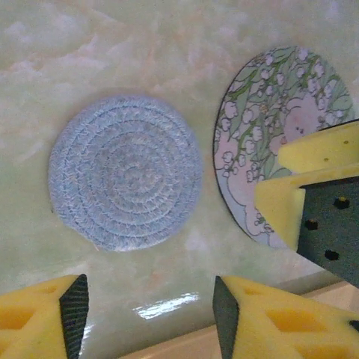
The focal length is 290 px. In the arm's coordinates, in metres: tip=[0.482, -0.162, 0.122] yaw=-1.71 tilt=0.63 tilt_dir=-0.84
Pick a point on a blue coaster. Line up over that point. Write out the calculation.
Blue coaster: pixel (126, 172)
Going straight down, the gripper lands at: (84, 219)
Gap right in the picture ≈ 0.027 m
Gap up in the picture ≈ 0.029 m
Picture right, in the arm's axes = (cos(yaw), sin(yaw)) = (cos(-1.71), sin(-1.71)) = (-0.139, -0.990)
Picture up, in the arm's axes = (-sin(yaw), cos(yaw)) = (0.990, -0.139)
Move = gap right × picture right + gap up × picture up = 0.027 × (-0.139, -0.990) + 0.029 × (0.990, -0.139) = (0.025, -0.031) m
Target = tip + move = (0.482, -0.162) + (0.025, -0.031) = (0.507, -0.193) m
Distance to move = √(0.025² + (-0.031)²) = 0.040 m
Lined up before the move (within 0.02 m)? 0.040 ≥ 0.02, so no
